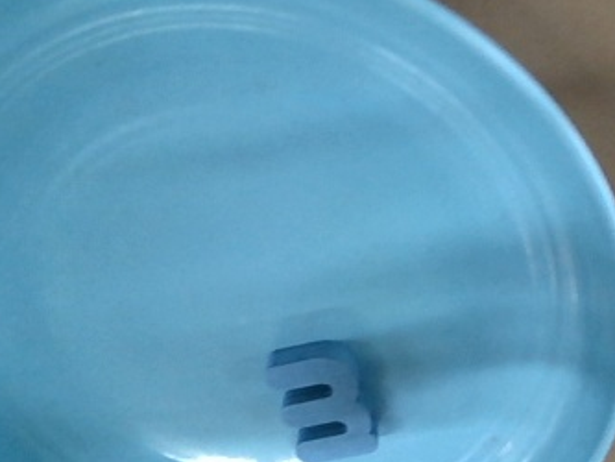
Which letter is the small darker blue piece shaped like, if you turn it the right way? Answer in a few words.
A lowercase letter m
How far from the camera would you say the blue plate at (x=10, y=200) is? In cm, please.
18.3
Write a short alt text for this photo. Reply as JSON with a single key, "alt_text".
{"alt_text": "A small blue letter-shaped piece on a light blue plate, seen from above."}
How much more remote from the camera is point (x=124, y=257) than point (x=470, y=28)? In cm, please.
5.6
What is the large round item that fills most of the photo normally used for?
It is normally used for holding or serving food.
